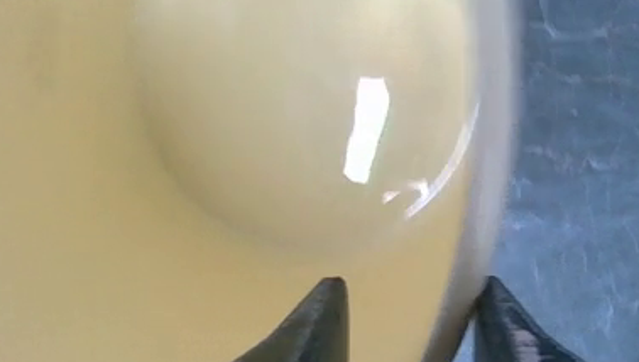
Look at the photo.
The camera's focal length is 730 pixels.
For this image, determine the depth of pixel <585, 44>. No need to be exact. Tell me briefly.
Somewhere near 0.33m.

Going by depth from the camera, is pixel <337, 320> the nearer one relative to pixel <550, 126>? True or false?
True.

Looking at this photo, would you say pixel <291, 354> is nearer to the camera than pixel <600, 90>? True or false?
True.

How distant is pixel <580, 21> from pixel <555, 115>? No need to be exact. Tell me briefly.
Close to 0.05m.

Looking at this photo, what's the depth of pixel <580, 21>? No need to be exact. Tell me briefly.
That's 0.33m.

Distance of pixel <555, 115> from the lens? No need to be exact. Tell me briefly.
Roughly 0.34m from the viewpoint.

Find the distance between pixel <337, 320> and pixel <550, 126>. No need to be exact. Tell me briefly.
Around 0.25m.

